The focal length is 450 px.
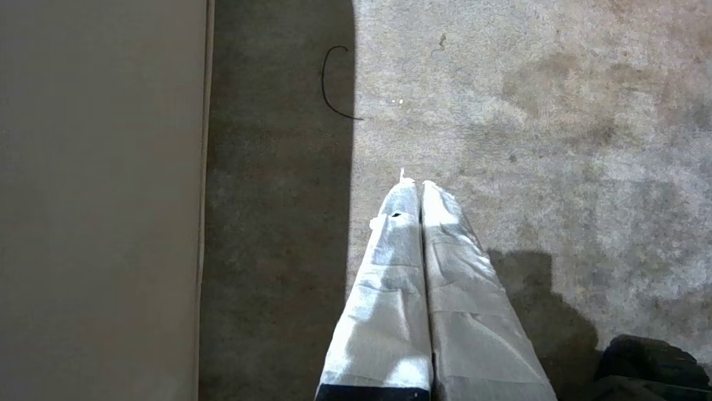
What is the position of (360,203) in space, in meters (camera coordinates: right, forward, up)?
(0.006, 0.557, -0.005)

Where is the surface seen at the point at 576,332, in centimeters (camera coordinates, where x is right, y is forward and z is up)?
(28.3, 55.2, -16.9)

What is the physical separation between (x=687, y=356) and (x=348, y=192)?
1.411ft

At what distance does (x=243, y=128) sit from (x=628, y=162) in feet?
1.580

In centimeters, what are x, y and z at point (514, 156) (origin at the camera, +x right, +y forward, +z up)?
(19.8, 55.2, 5.4)

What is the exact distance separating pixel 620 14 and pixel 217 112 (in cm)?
51.1

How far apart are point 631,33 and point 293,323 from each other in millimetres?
554

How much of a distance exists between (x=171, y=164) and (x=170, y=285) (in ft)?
0.302

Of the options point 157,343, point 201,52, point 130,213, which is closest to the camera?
point 130,213

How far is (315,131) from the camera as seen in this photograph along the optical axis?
0.557 m

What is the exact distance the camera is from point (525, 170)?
0.552m

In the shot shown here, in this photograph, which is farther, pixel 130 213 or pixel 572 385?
pixel 572 385

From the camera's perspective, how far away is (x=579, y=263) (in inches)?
21.68

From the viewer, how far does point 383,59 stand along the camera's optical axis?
556mm

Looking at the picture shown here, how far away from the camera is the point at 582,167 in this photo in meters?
0.549

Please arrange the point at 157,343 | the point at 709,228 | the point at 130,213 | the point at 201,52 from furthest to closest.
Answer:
1. the point at 709,228
2. the point at 201,52
3. the point at 157,343
4. the point at 130,213

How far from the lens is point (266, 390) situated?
1.836ft

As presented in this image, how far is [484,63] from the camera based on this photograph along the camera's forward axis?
0.553 m

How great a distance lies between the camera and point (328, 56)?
0.557 meters

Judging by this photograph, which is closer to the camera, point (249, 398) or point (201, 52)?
point (201, 52)

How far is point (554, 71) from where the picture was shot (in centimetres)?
55.0

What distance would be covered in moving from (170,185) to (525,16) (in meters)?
0.461
